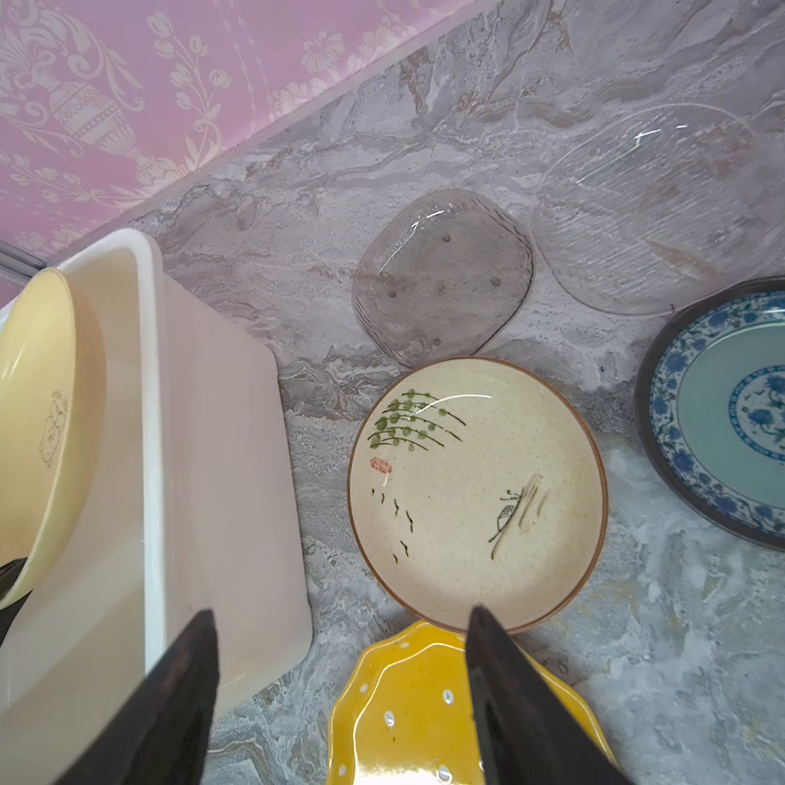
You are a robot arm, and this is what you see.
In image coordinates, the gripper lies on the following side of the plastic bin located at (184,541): right.
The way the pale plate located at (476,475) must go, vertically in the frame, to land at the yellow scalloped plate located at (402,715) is down.
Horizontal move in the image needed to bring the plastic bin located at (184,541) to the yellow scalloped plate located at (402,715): right.
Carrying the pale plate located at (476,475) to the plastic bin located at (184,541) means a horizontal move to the left in the frame.
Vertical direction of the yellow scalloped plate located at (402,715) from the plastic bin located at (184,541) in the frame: down
